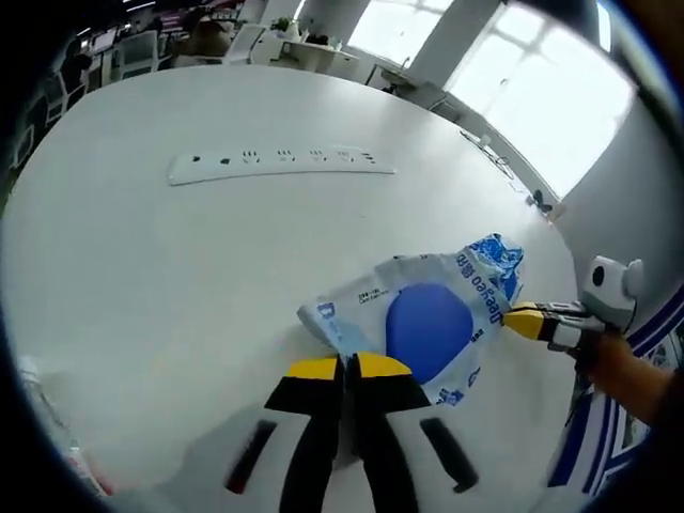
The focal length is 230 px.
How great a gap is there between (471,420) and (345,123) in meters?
0.47

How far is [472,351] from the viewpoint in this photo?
0.16 meters

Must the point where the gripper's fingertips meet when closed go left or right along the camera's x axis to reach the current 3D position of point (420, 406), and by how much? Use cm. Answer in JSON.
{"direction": "right", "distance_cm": 2.7}

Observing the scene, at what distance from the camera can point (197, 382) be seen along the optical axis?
9.3 centimetres

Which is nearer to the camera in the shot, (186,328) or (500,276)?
(186,328)

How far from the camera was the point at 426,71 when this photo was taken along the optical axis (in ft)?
6.45

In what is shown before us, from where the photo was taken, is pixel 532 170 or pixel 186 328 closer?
pixel 186 328

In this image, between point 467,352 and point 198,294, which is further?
point 467,352

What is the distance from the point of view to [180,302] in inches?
4.45

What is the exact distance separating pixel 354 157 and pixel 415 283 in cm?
20.4

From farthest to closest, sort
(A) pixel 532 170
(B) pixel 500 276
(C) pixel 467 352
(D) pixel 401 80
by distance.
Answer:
1. (D) pixel 401 80
2. (A) pixel 532 170
3. (B) pixel 500 276
4. (C) pixel 467 352

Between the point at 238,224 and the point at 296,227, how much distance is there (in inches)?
1.92

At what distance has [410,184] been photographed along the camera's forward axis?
31.6 centimetres

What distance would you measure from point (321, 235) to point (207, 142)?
18.3cm

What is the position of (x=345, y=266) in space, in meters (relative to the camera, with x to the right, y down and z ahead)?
(-0.002, 0.010, 0.183)

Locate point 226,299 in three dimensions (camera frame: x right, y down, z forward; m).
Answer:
(-0.079, 0.030, 0.129)

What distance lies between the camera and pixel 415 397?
6.9 cm

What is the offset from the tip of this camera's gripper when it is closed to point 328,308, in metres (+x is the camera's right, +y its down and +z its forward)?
(-0.009, -0.020, 0.000)

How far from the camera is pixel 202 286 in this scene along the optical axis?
126 mm

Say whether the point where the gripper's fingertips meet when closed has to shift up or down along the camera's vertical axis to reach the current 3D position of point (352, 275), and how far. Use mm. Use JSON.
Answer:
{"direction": "up", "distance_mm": 33}

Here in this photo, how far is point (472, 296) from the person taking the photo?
8.09 inches

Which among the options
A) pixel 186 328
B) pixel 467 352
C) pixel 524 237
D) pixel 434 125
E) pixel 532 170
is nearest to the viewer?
pixel 186 328

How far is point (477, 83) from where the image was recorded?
1.62 meters

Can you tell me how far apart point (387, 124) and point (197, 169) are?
0.43m

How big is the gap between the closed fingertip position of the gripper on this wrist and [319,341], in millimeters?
24

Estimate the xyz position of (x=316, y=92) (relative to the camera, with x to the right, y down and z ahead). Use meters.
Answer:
(-0.076, -0.388, 0.437)

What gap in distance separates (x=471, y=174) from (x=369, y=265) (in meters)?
0.52
